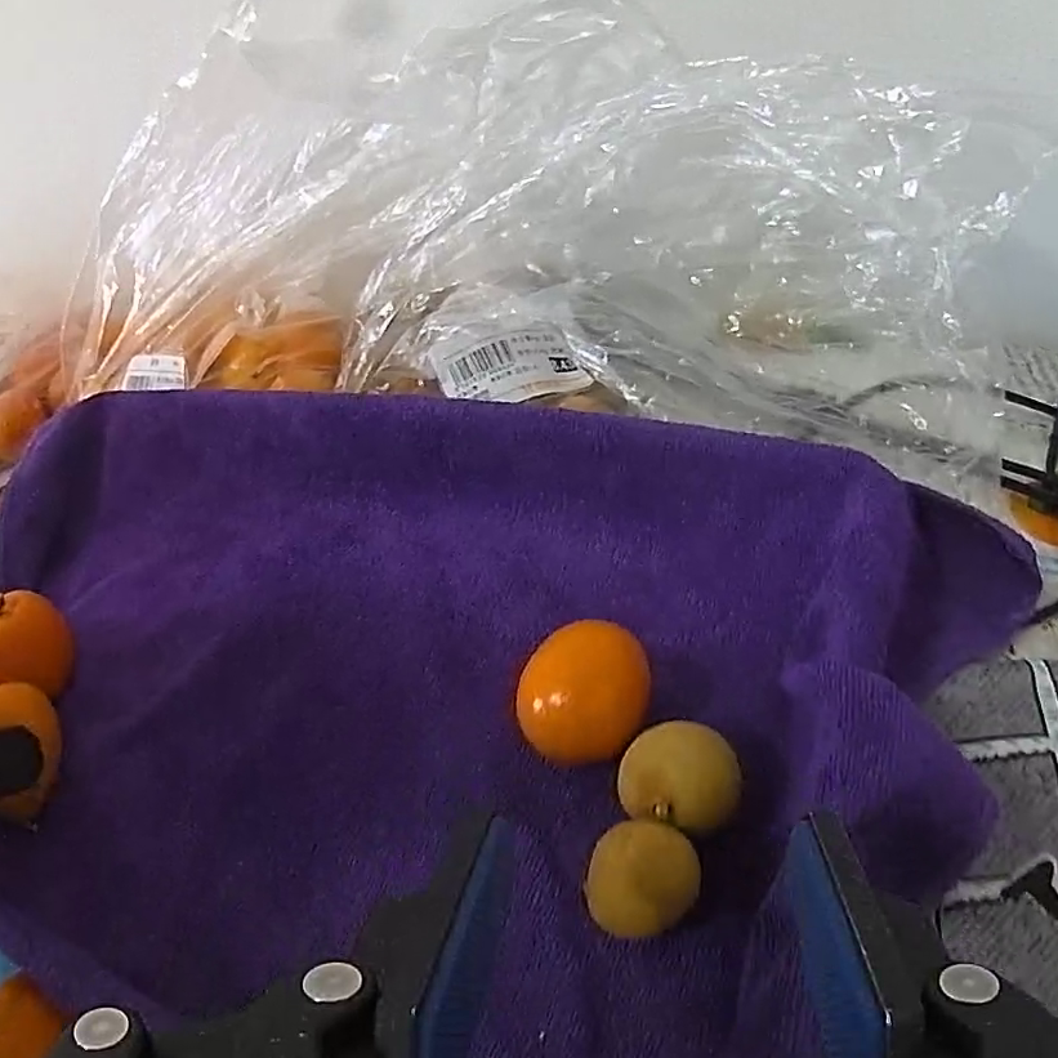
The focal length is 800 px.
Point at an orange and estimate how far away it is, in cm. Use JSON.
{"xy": [580, 704], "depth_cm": 18.2}
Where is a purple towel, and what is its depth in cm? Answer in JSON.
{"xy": [308, 598], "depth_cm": 23.9}
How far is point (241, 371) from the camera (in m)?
0.294
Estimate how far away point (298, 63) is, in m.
0.246
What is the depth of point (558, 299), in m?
0.269
